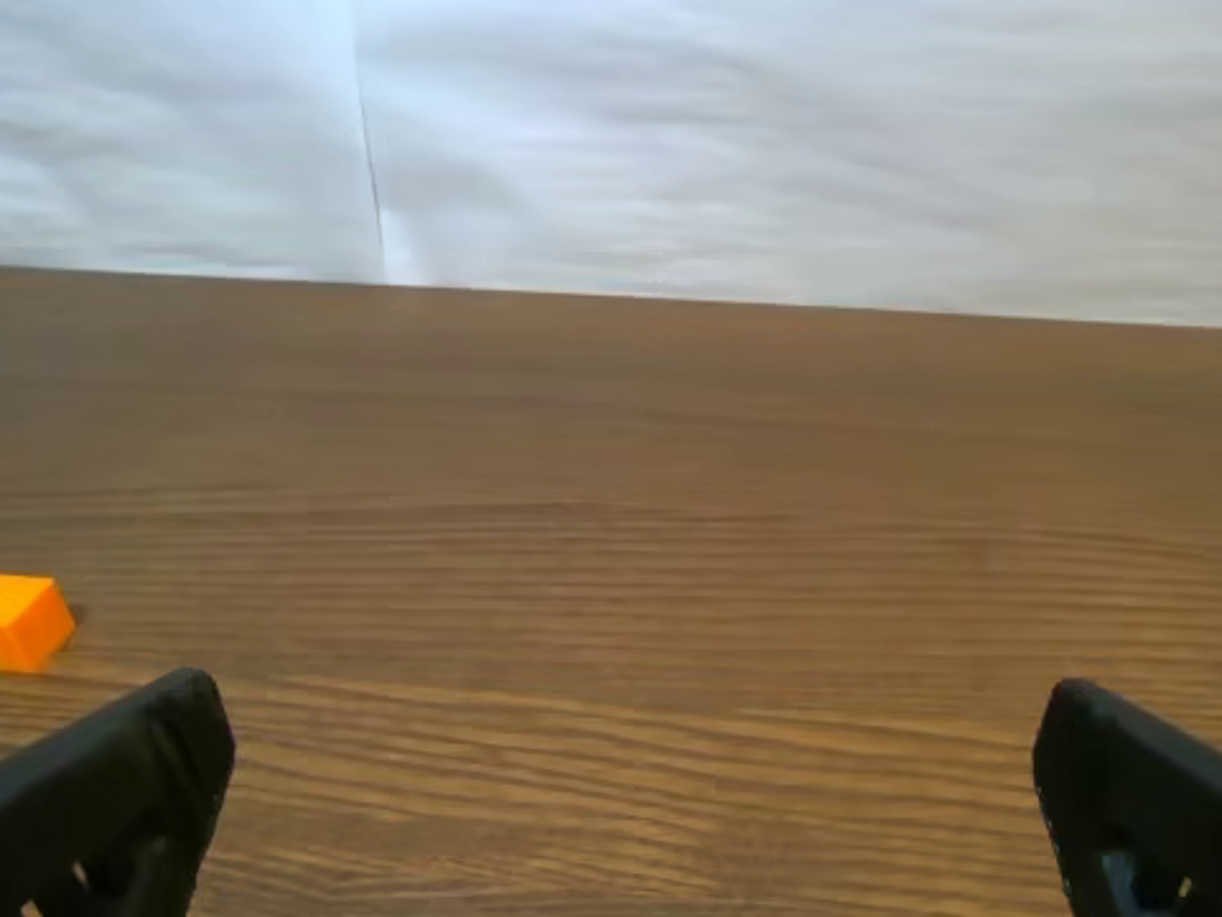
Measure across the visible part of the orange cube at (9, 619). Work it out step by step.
Actual span ≈ 3.7 cm
Endpoints: (6, 670), (12, 573)
Apparent span = √((12 − 6)² + (670 − 573)²) = 97 px
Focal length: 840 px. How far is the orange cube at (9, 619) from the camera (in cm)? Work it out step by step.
Depth = focal length × actual span ÷ apparent span = 840 × 3.7 ÷ 97 = 32.0 cm
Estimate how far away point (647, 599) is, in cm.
36.1
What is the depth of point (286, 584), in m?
0.365
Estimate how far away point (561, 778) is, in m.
0.287
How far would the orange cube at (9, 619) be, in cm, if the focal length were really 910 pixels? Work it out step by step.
Depth = focal length × actual span ÷ apparent span = 910 × 3.7 ÷ 97 = 34.7 cm
